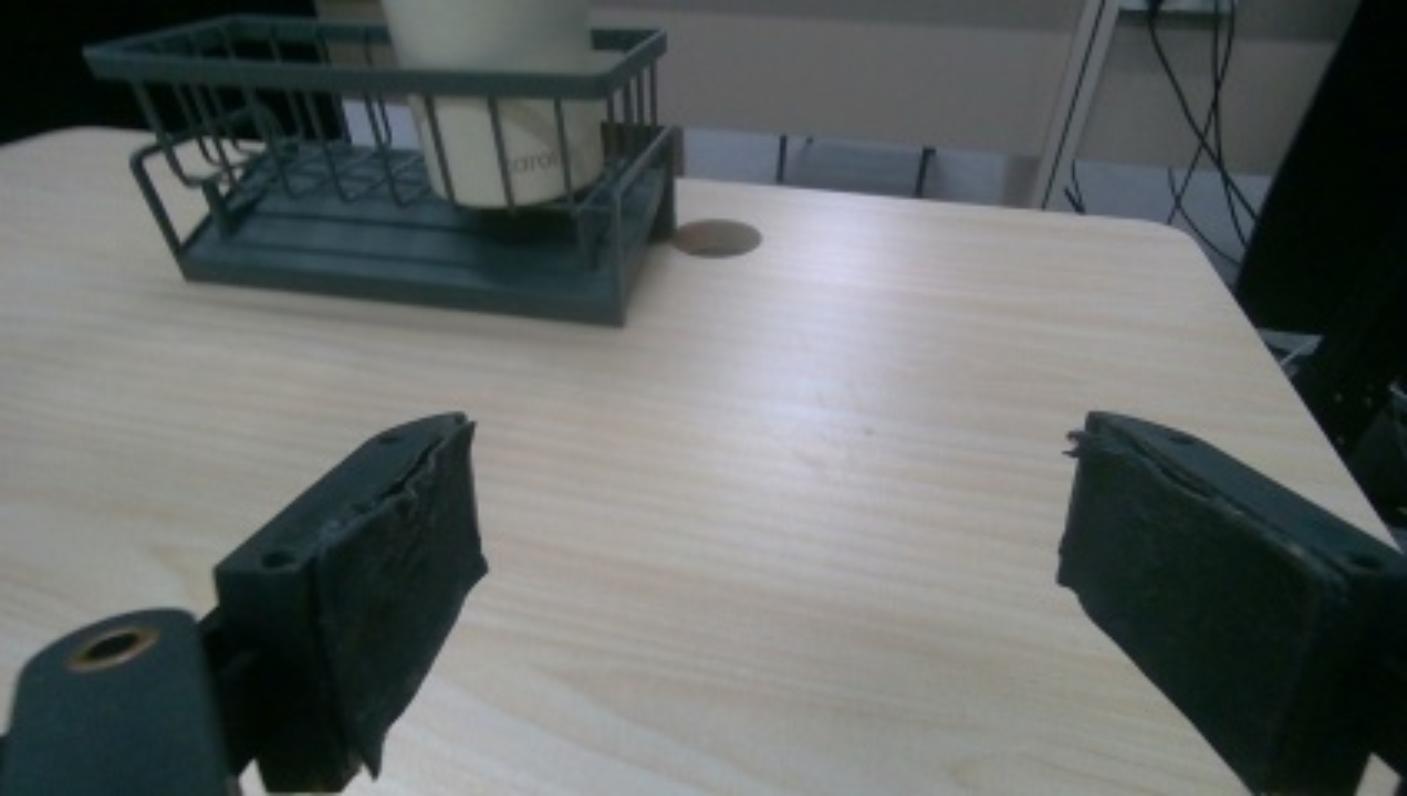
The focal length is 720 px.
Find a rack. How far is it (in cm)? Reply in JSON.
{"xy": [330, 180], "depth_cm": 36.6}
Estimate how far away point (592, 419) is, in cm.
26.9
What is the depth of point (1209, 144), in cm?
134.8
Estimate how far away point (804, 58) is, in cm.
146.8
